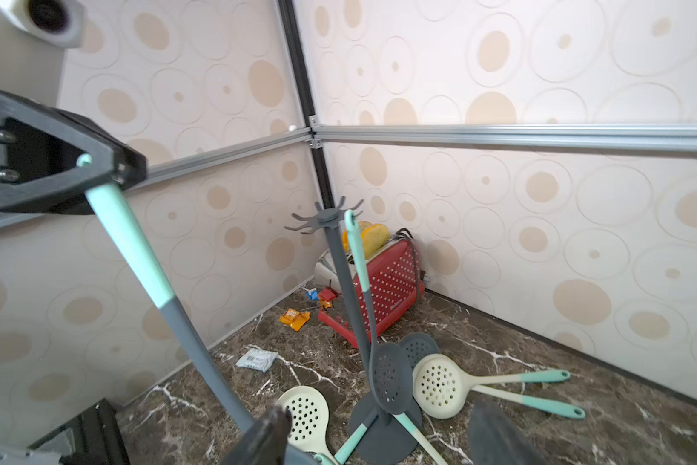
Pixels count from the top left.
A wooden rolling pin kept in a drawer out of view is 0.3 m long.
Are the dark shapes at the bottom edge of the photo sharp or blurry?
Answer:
Blurry
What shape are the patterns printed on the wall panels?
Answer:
Circles and ovals
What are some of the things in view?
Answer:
Skimmers, a utensil stand, a red basket, small packets, a metal rail
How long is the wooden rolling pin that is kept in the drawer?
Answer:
The rolling pin is 0.3 m long.
In this image, is the kitchen utensil rack at pixel (327,218) less than 50 cm from the tips of the fingers?
Answer:
Yes.
